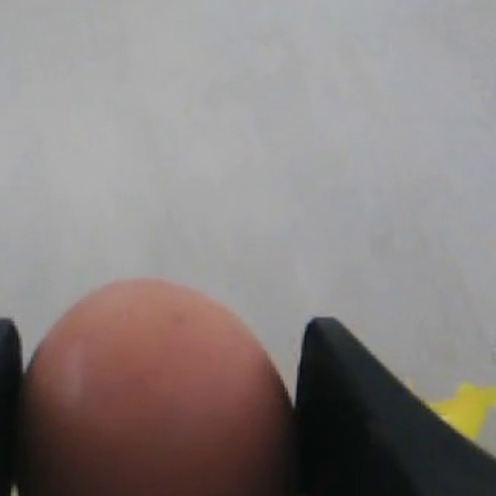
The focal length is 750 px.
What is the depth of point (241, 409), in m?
0.096
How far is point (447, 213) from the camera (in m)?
0.253
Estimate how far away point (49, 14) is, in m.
0.395
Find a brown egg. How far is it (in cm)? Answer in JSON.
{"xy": [159, 449], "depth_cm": 9.2}
